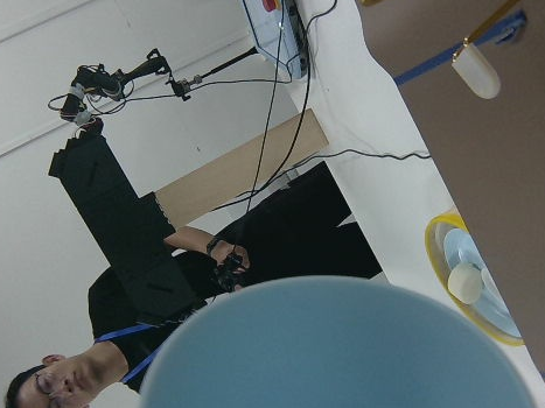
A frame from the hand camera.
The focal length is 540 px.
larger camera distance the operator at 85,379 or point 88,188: operator at 85,379
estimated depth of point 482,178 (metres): 0.551
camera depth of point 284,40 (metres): 1.049
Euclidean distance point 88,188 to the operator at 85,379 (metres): 0.689
